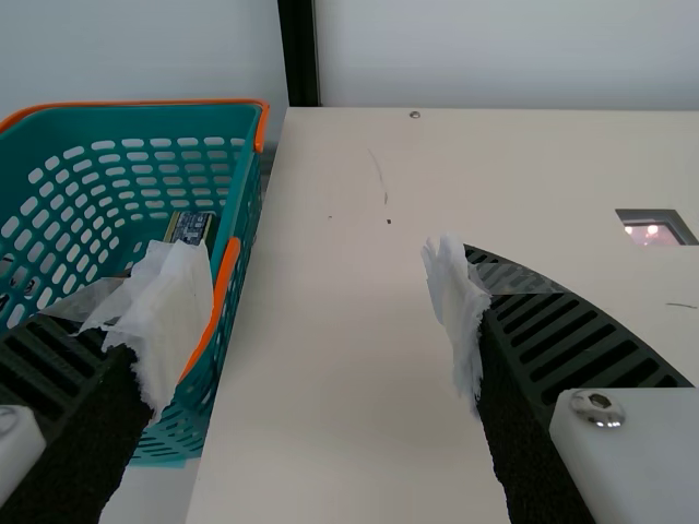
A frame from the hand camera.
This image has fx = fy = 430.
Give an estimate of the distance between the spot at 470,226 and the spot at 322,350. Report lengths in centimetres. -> 19.4
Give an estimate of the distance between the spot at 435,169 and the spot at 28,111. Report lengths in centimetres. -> 45.1
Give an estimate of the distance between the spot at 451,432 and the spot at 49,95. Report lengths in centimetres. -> 71.2
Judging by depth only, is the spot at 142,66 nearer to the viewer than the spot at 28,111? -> No.
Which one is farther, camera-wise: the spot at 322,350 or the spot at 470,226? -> spot at 470,226
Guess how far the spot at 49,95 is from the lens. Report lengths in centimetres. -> 62.6
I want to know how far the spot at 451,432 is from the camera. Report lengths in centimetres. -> 28.9
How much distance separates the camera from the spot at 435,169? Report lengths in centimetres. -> 47.9
